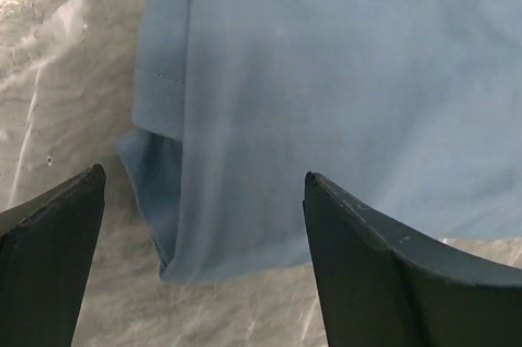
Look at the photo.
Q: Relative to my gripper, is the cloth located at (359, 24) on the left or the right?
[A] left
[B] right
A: B
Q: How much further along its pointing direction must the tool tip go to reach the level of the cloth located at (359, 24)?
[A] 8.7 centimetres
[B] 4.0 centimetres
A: A
